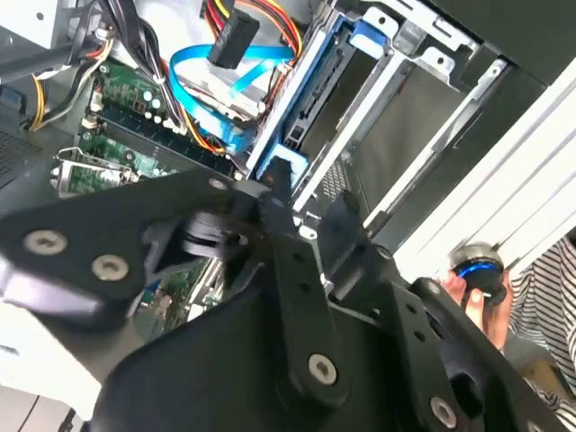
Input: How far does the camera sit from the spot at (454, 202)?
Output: Close to 40.5 centimetres.
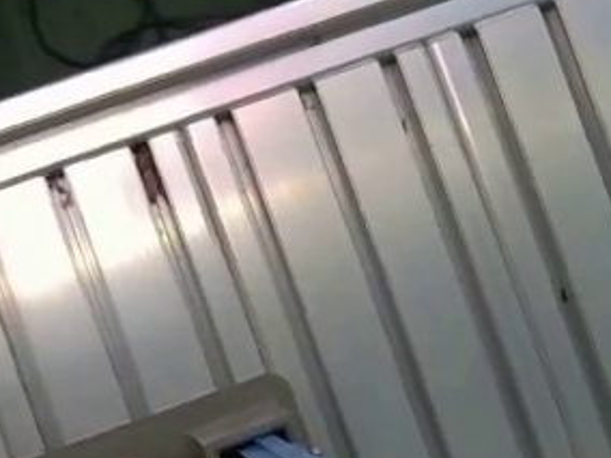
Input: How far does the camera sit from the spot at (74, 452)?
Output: Close to 34.7 centimetres.
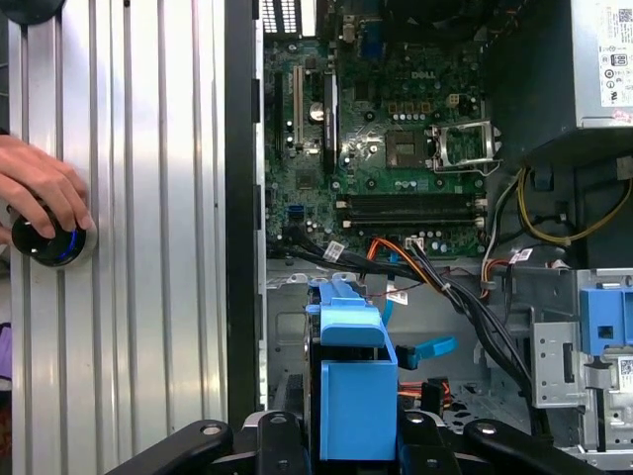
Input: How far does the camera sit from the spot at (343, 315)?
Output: Close to 12.2 centimetres.
